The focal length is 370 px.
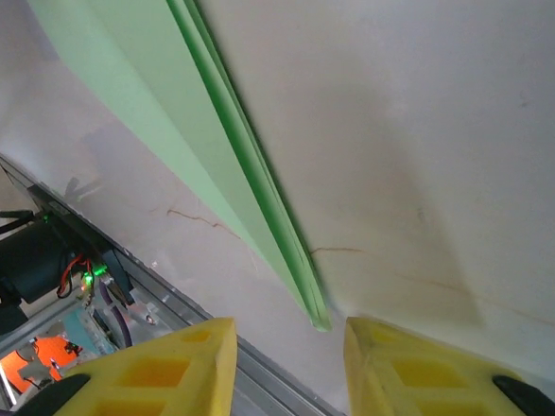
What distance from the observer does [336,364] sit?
12.0cm

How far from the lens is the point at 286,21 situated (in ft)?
0.20

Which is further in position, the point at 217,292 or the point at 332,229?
the point at 217,292

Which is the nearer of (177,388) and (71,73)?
(177,388)

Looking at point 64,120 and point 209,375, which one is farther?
point 64,120

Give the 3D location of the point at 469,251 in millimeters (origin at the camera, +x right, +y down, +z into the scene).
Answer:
(31, 7, 60)

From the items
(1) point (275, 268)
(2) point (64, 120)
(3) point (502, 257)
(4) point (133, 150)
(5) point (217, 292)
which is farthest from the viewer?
(2) point (64, 120)

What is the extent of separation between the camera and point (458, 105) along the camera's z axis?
1.92 inches

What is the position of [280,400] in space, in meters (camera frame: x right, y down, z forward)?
(0.001, 0.093, 0.180)

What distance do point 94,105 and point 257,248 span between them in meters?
0.10

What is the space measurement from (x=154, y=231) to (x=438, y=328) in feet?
0.47

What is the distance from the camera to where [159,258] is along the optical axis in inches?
8.07

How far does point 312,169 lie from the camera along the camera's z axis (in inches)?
3.01

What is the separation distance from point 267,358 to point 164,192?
8.5 centimetres

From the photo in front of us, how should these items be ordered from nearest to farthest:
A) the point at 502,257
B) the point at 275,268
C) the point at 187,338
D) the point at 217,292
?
the point at 502,257 → the point at 187,338 → the point at 275,268 → the point at 217,292

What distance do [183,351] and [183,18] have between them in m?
0.07

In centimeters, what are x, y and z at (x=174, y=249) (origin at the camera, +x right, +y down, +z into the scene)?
(-4.8, 1.9, 17.5)

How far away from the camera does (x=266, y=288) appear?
12.6 cm

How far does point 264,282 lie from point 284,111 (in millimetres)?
68

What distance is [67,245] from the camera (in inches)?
13.32

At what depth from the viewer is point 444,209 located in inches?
2.33

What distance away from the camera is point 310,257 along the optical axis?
95 millimetres
